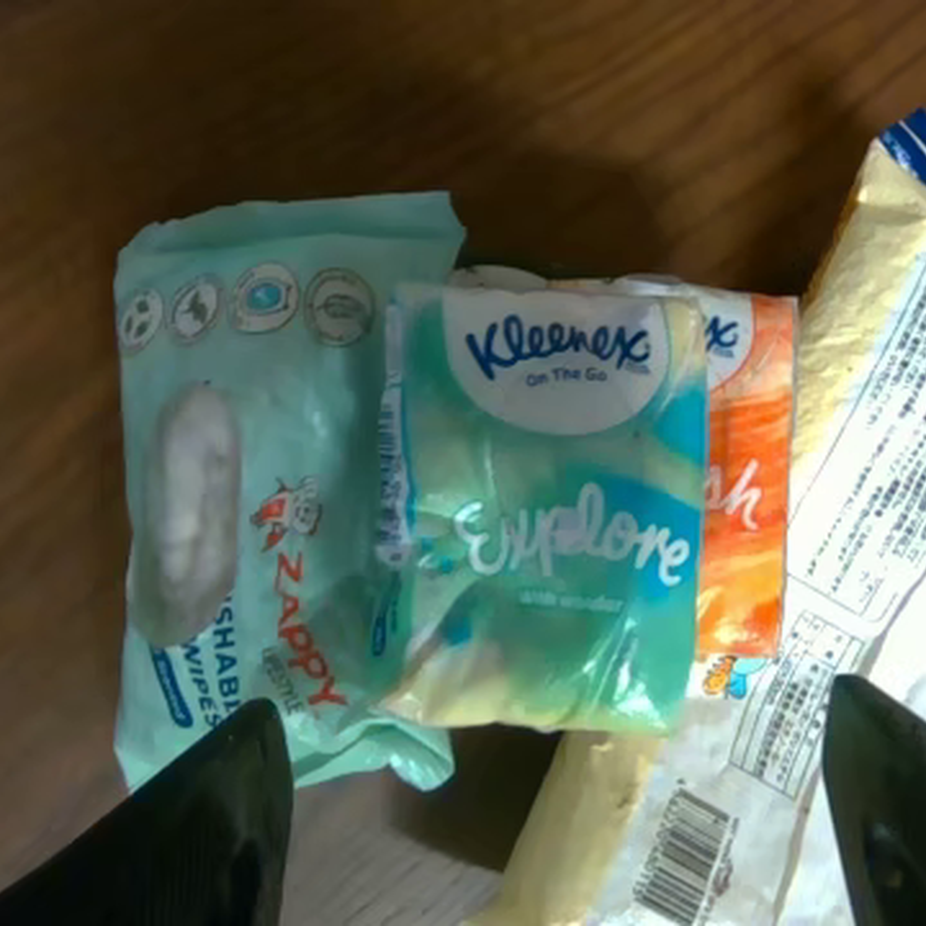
Q: If the mint-green wipes pack at pixel 225,551 were nudged slightly to the right from the camera's view, would the mint-green wipes pack at pixel 225,551 and the teal tissue pack at pixel 546,526 end up closer together or further apart?
A) closer together
B) further apart
A: A
Q: Which horizontal direction in the image must a gripper holding the mint-green wipes pack at pixel 225,551 go to deliver it to the teal tissue pack at pixel 546,526, right or left?
A) left
B) right
A: B
